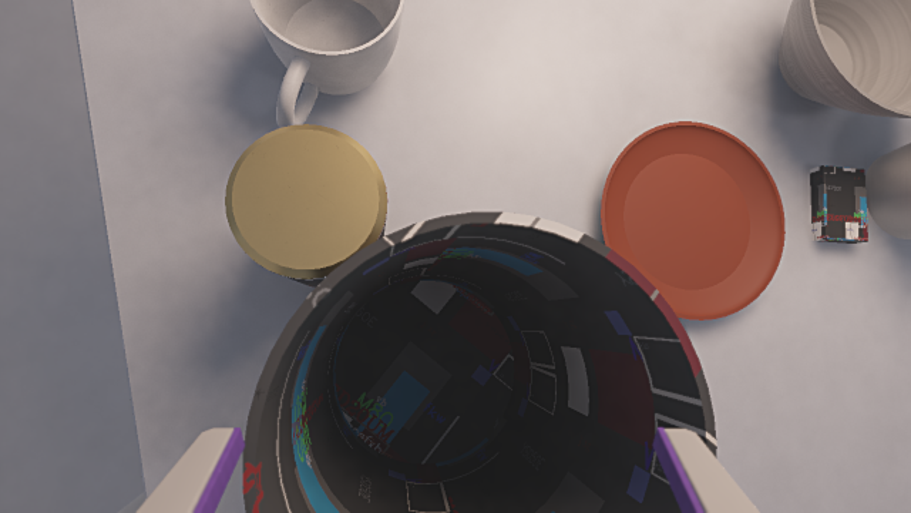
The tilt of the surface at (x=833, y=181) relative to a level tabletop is 0 deg.
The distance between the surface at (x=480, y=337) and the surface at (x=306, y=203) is 16.3 centimeters.
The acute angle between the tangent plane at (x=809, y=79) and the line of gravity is 31 deg.
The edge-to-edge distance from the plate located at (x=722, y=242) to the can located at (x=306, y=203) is 15.3 centimeters.
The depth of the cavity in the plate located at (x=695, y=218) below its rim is 0.9 centimeters.
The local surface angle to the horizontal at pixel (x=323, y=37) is 0 deg.
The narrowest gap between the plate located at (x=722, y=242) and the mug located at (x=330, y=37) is 17.2 centimeters.
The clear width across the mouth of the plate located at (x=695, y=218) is 14.3 centimeters.
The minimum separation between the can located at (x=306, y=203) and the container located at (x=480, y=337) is 0.9 centimeters.
